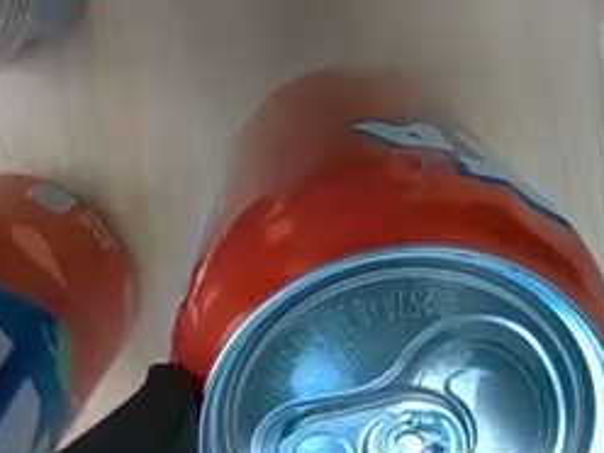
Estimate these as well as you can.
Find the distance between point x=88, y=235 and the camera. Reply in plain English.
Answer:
Point x=88, y=235 has a depth from the camera of 0.198m.
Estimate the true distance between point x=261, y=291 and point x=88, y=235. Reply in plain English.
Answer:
A string stretched from point x=261, y=291 to point x=88, y=235 would measure 0.113m.
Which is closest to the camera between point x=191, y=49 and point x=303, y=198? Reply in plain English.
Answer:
Point x=191, y=49 and point x=303, y=198 differ in depth, and the closer of them is point x=303, y=198.
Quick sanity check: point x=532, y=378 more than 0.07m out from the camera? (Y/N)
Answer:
Y.
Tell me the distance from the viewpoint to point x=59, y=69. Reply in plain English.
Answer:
From where the picture was taken, point x=59, y=69 is about 0.221m away.
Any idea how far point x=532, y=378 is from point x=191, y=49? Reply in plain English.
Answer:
The estimated distance from point x=191, y=49 to point x=532, y=378 is 0.155m.
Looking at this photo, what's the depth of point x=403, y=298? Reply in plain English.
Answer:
Point x=403, y=298 appears at a camera distance of 0.093m.
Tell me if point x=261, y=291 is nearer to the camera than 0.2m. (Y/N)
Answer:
Y.
